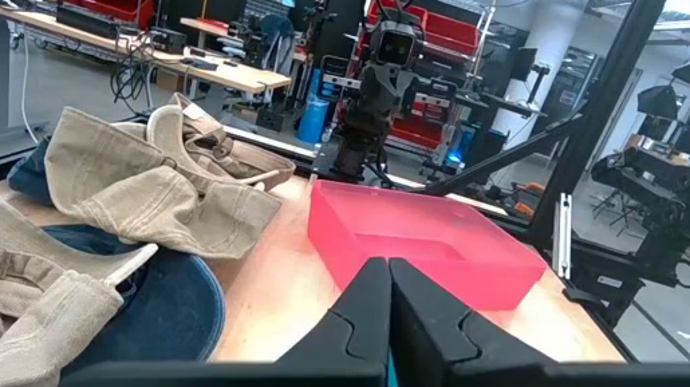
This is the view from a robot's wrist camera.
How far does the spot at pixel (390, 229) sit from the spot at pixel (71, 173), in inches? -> approx 15.9 in
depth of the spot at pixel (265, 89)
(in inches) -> That's 82.5 in.
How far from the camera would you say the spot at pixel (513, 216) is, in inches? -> 33.7 in, roughly.
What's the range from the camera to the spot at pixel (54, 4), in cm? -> Estimated at 228.7 cm.
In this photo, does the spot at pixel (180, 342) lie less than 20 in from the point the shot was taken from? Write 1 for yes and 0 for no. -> 1
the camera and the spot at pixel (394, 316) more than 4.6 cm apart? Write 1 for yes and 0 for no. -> 1
